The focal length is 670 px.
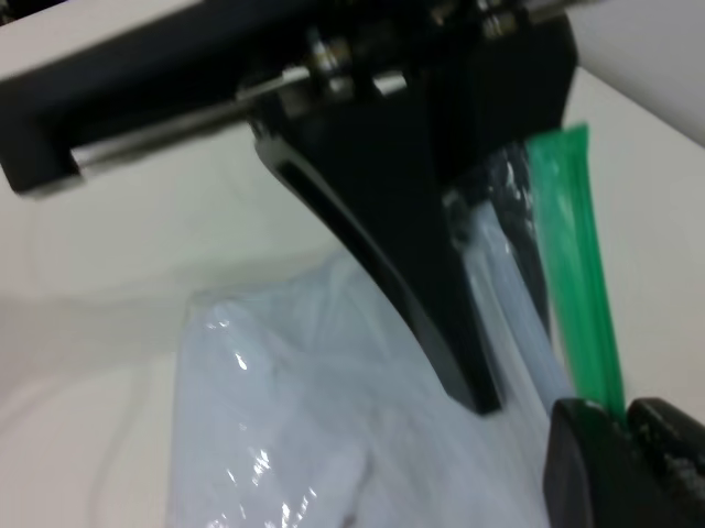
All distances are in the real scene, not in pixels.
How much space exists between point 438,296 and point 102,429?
0.798ft

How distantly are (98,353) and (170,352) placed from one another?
3.9 cm

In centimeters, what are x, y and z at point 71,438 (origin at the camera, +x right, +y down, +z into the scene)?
(-13.1, 8.0, 32.1)

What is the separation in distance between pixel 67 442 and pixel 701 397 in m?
0.286

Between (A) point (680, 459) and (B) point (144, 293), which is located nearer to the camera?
(A) point (680, 459)

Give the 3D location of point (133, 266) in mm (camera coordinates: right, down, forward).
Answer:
(-121, -2, 382)

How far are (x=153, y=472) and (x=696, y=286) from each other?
267 mm

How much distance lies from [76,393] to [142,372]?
3.4cm

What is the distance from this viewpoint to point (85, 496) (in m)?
0.302

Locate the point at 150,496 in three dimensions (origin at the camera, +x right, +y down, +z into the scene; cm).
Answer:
(-8.6, 10.0, 29.6)

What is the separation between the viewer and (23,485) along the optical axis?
31.0 centimetres

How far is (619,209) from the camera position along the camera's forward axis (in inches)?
14.09

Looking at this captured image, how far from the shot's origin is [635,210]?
356mm

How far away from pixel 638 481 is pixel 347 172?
69 mm

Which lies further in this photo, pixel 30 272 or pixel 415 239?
pixel 30 272

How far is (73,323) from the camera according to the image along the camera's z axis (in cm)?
36.4

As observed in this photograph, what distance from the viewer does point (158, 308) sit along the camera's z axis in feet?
1.182

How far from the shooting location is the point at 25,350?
0.357 m

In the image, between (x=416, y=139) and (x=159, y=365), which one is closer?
(x=416, y=139)

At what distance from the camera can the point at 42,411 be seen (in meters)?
0.333

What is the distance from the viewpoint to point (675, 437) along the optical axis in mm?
111
